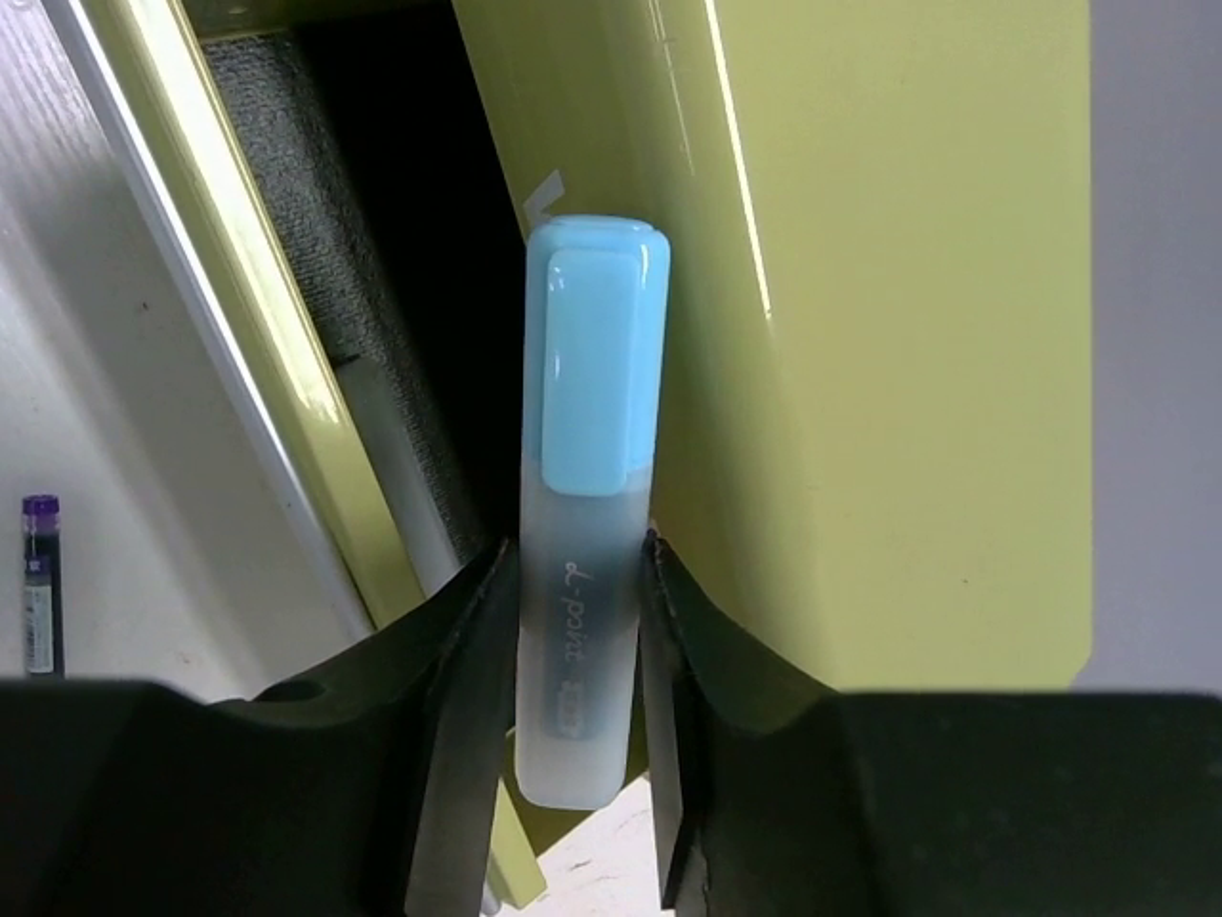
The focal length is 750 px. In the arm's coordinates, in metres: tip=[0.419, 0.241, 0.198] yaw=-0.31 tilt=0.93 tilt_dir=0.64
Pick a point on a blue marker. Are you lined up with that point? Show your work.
Blue marker: pixel (596, 268)
Going straight down, the gripper lands at: (579, 552)
Gap right in the image ~ -0.012 m (as if seen from straight overhead; perspective puts the point's pixel right of the landing spot)
Gap up in the image ~ 0.053 m
Image right, in the arm's axes = (cos(yaw), sin(yaw)) = (cos(-0.31), sin(-0.31)) = (0.952, -0.305)
Image up, in the arm's axes = (-sin(yaw), cos(yaw)) = (0.305, 0.952)
Move = gap right * image right + gap up * image up = -0.012 * (0.952, -0.305) + 0.053 * (0.305, 0.952) = (0.005, 0.054) m
Target = tip + move = (0.419, 0.241) + (0.005, 0.054) = (0.424, 0.295) m
Distance to move = sqrt(0.005**2 + 0.054**2) = 0.054 m
Lined up (within 0.02 m)? 0.054 >= 0.02, so no
